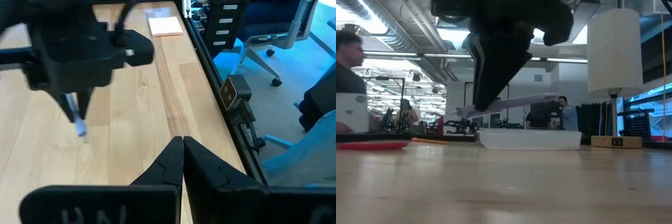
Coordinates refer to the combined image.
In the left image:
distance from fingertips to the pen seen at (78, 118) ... 17.6 cm.
